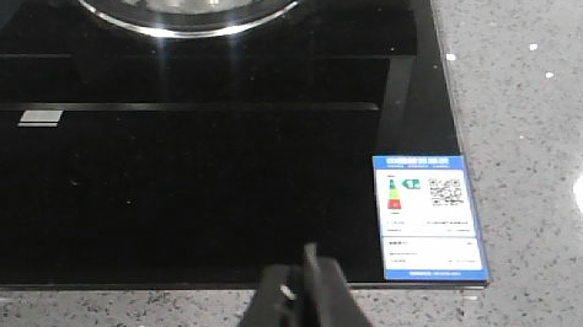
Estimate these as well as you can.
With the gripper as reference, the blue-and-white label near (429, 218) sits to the right.
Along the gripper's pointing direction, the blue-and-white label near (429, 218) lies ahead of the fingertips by 6 in.
